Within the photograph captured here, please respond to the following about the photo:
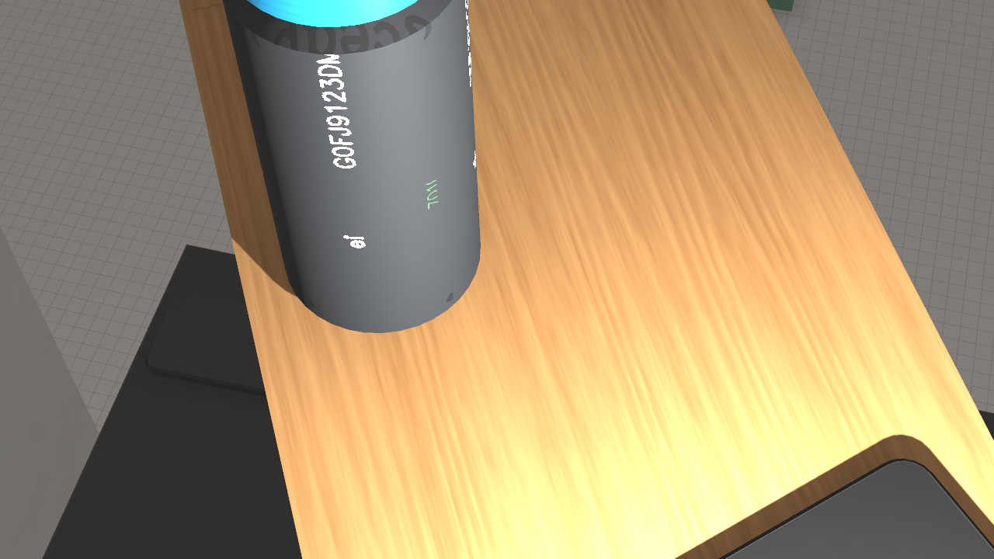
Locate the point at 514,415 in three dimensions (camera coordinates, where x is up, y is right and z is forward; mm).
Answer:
(-42, 5, 479)

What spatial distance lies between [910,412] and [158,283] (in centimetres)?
154.6

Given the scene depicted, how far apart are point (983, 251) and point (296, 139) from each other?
1.64 m

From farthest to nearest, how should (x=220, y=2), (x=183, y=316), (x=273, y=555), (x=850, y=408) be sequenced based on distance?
(x=183, y=316), (x=273, y=555), (x=220, y=2), (x=850, y=408)

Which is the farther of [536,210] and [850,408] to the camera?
[536,210]

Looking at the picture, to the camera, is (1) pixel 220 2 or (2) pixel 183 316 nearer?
(1) pixel 220 2

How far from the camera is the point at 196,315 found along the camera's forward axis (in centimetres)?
114.2

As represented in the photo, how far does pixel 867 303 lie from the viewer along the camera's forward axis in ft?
1.64

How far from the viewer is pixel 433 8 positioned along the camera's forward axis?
0.39m

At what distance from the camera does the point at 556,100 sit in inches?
21.65

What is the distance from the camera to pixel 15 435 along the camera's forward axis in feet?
4.48

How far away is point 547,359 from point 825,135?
131 millimetres

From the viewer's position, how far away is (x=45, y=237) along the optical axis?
1969 mm

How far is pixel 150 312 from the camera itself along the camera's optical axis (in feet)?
6.24

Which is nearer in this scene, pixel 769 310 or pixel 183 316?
pixel 769 310

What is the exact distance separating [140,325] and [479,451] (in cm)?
148.1

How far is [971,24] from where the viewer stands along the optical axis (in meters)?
2.14

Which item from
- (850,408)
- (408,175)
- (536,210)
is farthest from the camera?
(536,210)

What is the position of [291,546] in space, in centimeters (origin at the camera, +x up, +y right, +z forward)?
(-17.8, -13.7, 104.6)

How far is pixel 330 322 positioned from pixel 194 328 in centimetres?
66.5

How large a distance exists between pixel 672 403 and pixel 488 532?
0.07 metres

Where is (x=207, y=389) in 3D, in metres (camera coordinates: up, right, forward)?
(-0.078, -0.205, 1.116)

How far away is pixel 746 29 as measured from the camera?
0.57 meters
